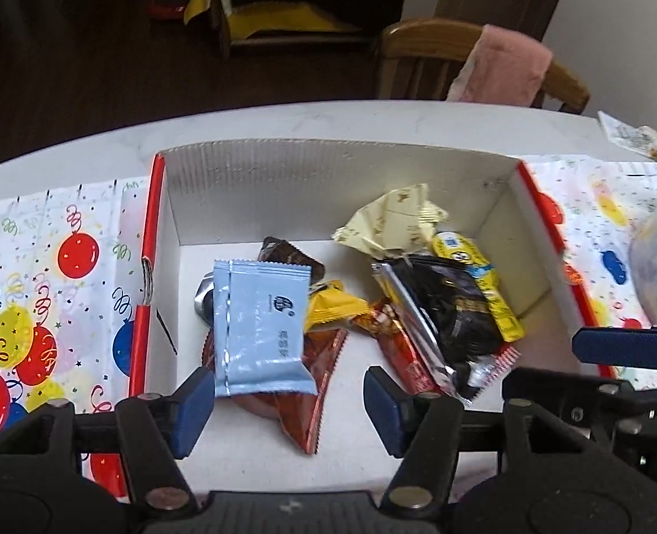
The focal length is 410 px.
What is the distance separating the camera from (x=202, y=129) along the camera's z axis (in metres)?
0.421

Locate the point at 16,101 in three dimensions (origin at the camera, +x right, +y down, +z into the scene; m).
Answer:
(-1.492, -0.831, 1.477)

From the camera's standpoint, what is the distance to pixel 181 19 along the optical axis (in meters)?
1.945

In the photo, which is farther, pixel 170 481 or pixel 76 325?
pixel 76 325

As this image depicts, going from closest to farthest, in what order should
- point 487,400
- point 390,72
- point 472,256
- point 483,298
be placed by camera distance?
1. point 483,298
2. point 487,400
3. point 472,256
4. point 390,72

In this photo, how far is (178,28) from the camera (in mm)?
1901

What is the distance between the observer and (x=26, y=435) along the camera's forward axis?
69mm

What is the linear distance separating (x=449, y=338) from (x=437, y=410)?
0.541 feet

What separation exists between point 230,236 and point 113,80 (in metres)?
1.770

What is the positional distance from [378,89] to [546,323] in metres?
0.576

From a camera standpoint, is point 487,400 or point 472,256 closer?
point 487,400

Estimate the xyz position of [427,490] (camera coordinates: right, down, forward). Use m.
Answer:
(0.018, 0.038, 0.063)

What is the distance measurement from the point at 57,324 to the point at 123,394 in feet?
0.280

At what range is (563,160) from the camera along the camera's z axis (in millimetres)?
468

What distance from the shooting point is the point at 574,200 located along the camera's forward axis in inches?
17.84

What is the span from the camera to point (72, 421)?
77 millimetres

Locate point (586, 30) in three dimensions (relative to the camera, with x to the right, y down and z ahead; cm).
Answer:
(71.4, -63.2, 81.9)

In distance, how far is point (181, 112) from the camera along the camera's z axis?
150.6 cm

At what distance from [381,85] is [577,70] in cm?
66.6

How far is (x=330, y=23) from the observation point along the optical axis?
5.550 feet

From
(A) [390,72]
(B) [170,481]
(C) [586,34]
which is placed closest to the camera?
(B) [170,481]

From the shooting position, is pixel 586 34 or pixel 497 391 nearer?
pixel 497 391

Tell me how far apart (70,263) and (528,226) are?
0.382 m
